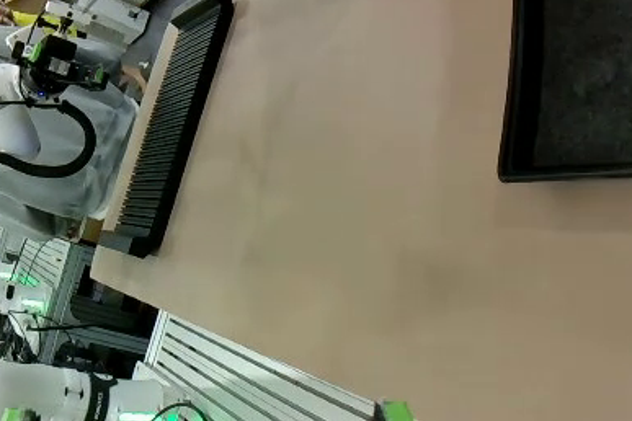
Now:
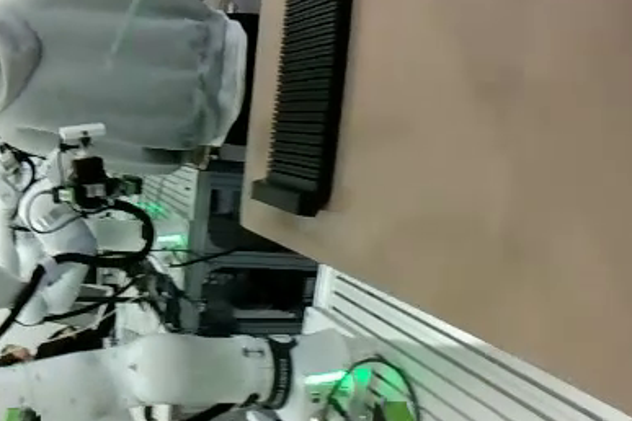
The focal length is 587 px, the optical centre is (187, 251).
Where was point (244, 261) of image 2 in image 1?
[96, 337]
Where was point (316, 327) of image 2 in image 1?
[140, 377]
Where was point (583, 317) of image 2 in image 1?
[333, 318]
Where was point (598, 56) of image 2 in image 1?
[372, 113]
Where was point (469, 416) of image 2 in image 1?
out of view
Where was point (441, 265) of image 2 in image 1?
[232, 291]
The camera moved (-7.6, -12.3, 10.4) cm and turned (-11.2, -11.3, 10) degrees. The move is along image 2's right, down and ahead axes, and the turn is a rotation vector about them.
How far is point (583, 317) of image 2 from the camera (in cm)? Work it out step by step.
Same point in image 1: (333, 318)
Lens distortion: too large to triangulate
Estimated depth ≈ 38.7 cm
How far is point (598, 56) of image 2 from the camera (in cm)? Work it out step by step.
Same point in image 1: (372, 113)
Lens distortion: too large to triangulate
Estimated depth ≈ 36.9 cm
